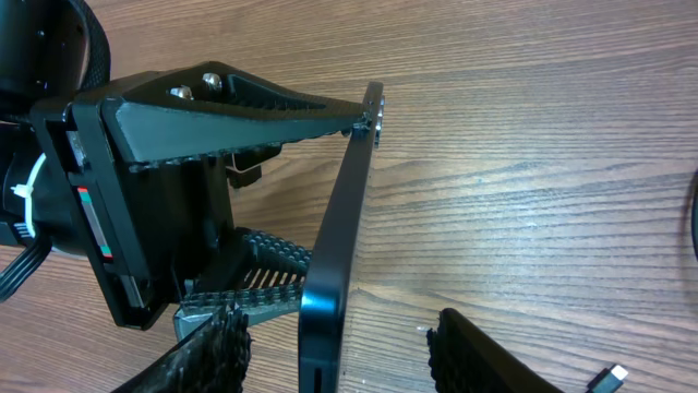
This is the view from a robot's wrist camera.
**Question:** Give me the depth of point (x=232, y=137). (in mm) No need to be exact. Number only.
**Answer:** 114

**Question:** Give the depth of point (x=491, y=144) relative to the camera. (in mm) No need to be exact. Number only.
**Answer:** 322

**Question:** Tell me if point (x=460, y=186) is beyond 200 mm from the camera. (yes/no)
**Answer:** Yes.

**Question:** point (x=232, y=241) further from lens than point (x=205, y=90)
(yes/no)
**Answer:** Yes.

